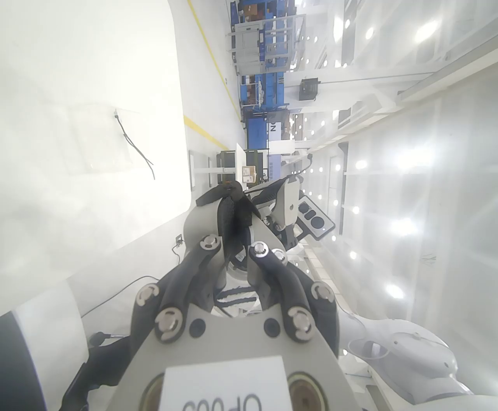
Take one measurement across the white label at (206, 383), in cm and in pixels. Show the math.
Actual span ≈ 3.4 cm
Edge pixels: (162, 383), (287, 383)
Apparent span = 287 − 162 = 125 px
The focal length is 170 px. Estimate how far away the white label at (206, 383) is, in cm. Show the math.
Distance = focal length × actual span ÷ apparent span = 170 × 3.4 ÷ 125 = 4.6 cm
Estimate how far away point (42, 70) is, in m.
0.204
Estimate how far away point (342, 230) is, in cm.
558.7
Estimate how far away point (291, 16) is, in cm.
405.0
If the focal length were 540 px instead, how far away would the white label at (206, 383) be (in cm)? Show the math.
Distance = focal length × actual span ÷ apparent span = 540 × 3.4 ÷ 125 = 14.7 cm
